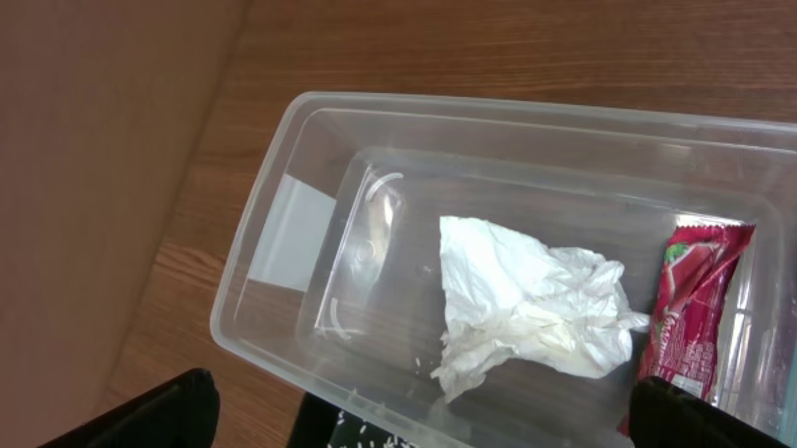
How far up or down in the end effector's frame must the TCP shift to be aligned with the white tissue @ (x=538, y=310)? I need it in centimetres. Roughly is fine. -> 9 centimetres down
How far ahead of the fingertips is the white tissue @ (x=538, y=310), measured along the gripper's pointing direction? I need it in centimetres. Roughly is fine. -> around 15 centimetres
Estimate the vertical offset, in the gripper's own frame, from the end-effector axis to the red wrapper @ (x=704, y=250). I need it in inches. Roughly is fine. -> 2 inches down
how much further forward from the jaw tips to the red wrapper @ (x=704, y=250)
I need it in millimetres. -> around 155 millimetres
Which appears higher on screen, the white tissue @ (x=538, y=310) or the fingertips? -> the white tissue @ (x=538, y=310)
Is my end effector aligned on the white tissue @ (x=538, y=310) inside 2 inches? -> no
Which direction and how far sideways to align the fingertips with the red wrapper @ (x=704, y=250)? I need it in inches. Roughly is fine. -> 7 inches to the right
